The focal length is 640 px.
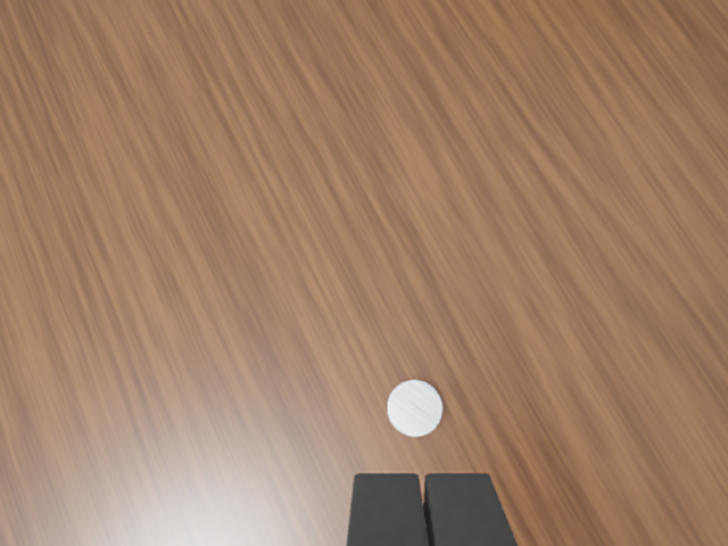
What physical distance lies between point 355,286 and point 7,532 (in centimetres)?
15.9

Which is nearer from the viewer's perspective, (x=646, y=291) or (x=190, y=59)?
(x=646, y=291)

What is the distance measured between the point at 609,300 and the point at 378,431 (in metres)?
0.087

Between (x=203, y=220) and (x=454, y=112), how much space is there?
0.101m

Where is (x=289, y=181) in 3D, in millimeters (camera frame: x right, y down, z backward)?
(-28, -34, -237)

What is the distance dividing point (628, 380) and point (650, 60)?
108 millimetres

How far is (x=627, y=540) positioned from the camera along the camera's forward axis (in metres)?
0.195

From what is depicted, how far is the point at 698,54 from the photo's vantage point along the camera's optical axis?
8.48 inches

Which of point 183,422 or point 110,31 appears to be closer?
point 183,422

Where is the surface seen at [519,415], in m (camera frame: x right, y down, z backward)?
(0.050, 0.046, -0.207)

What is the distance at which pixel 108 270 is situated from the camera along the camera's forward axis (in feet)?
0.808

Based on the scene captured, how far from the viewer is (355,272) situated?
22.6 centimetres

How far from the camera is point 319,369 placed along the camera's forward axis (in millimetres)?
223

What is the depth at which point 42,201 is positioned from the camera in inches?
10.15

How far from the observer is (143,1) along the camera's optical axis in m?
0.265

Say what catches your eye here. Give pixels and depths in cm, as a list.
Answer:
- coin (414,407): 21.2 cm

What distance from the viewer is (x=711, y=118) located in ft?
0.692
